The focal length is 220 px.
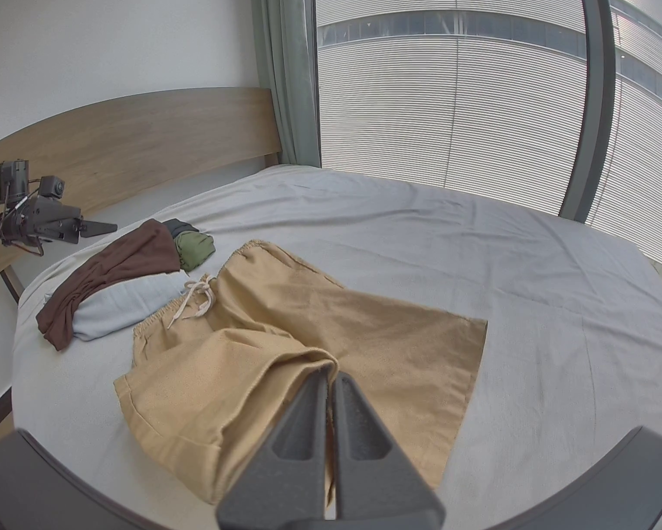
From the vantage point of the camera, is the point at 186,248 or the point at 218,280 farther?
the point at 186,248

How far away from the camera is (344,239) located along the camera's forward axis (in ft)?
1.752

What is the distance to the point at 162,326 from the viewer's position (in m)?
0.299

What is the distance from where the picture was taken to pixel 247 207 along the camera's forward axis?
0.719 meters

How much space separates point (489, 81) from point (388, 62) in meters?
0.468

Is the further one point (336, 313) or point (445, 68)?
point (445, 68)

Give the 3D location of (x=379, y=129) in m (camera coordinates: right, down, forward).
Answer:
(0.247, -0.681, 1.012)

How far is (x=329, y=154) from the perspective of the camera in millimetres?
1217

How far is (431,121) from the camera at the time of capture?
87.4cm

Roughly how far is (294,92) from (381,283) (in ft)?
3.724

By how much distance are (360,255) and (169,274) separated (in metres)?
0.401

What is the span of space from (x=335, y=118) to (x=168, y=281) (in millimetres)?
1141

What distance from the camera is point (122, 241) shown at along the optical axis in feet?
1.464

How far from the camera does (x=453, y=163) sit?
92.1 centimetres

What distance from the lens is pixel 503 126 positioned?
0.722 metres

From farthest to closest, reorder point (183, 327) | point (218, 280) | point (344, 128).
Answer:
point (344, 128) > point (218, 280) > point (183, 327)

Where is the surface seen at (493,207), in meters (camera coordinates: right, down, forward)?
(0.620, -0.214, 0.733)

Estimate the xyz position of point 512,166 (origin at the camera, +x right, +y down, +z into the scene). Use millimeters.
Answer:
(813, -428, 787)

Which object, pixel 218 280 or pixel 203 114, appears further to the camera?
pixel 203 114

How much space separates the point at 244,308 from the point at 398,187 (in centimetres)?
81.0

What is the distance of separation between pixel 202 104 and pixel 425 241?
1.103 m

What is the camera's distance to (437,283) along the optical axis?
393mm

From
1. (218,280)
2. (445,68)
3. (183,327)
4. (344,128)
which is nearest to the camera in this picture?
(183,327)
